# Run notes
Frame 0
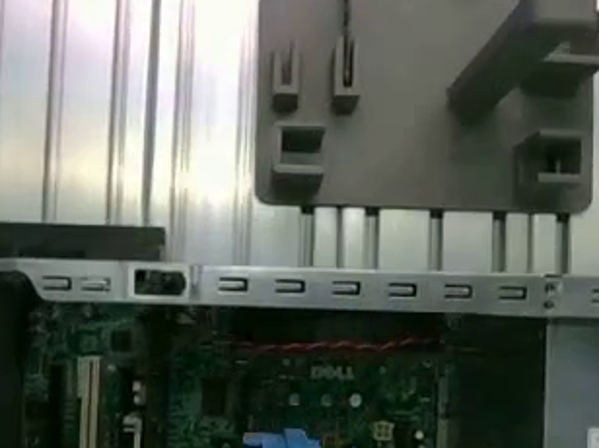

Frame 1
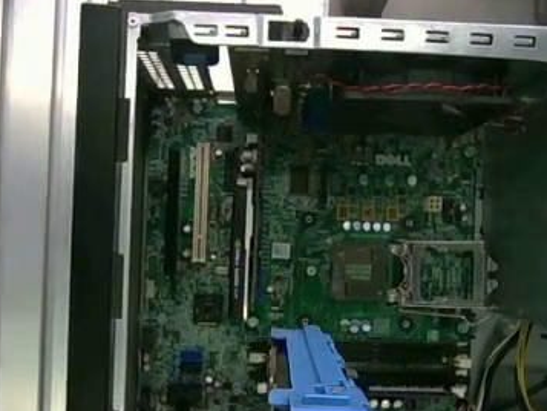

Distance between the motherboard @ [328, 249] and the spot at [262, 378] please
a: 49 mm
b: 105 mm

b

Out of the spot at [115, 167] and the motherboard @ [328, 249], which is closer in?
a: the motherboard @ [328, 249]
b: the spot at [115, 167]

b

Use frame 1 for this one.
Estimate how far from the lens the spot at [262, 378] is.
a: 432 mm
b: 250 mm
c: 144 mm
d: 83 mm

a

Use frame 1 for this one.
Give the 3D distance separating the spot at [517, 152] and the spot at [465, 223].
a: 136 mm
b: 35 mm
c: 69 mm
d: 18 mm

c

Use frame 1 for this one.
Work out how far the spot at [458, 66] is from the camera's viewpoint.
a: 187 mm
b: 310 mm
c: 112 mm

b

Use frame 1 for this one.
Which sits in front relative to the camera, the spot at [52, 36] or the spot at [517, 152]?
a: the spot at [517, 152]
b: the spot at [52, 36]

a

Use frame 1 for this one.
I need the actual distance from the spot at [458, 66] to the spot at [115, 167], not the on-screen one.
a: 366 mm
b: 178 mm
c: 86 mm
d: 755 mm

b

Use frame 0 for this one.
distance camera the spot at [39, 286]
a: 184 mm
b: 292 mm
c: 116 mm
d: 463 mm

b

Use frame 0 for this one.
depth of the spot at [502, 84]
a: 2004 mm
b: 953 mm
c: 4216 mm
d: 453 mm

d

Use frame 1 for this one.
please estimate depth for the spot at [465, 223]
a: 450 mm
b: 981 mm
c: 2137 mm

a

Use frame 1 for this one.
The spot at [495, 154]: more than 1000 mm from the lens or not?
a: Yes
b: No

b

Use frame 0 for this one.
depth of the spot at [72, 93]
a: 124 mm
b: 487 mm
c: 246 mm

b

